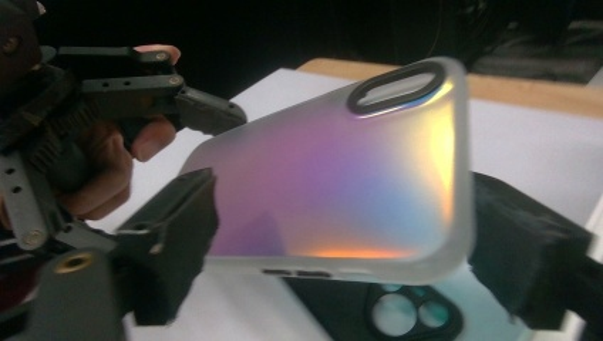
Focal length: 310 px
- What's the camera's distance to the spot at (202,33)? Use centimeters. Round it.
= 111
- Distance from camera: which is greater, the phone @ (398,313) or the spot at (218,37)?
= spot at (218,37)
